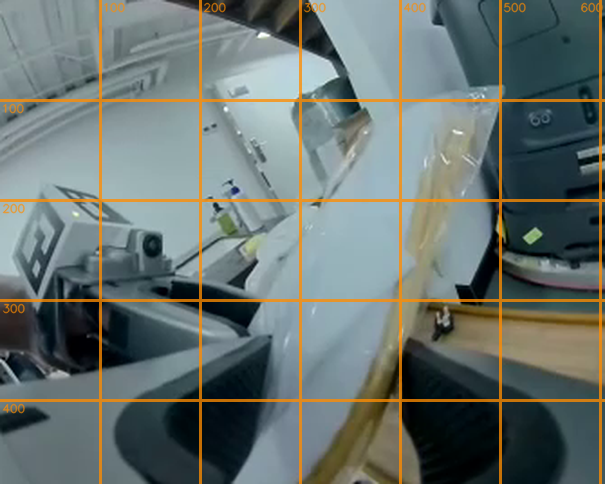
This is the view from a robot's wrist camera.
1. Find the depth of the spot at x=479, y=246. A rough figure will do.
Maybe 846 millimeters.
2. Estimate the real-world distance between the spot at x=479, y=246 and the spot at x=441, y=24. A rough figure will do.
~746 millimeters
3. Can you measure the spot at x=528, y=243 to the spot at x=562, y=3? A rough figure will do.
About 650 millimeters, straight-line.
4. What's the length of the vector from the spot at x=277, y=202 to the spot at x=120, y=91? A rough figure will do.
Around 2299 millimeters.
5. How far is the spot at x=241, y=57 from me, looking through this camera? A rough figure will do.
Close to 3277 millimeters.
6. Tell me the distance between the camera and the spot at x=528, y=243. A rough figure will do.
Its depth is about 662 millimeters.
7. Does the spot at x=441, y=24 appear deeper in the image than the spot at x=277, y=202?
No.
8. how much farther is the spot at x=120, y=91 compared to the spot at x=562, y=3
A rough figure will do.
The gap is 2270 millimeters.
